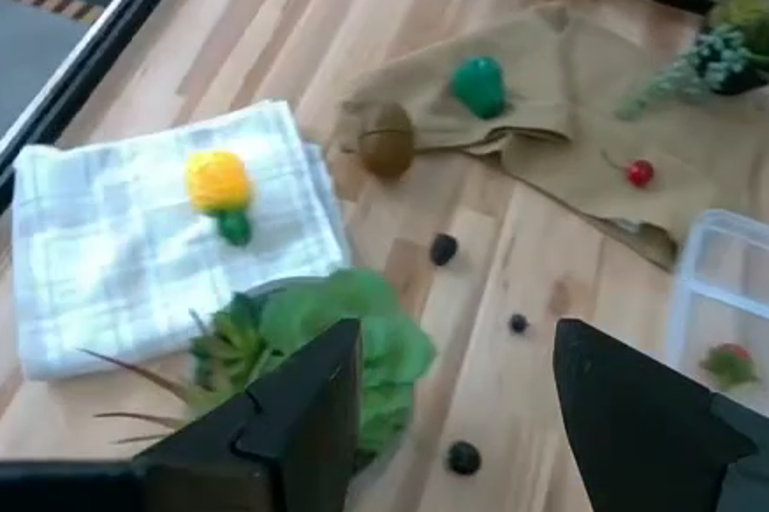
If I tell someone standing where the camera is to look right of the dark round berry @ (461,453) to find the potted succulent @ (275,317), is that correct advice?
no
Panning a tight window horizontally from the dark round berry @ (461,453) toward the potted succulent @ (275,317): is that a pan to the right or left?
left
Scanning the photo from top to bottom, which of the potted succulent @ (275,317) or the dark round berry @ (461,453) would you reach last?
the dark round berry
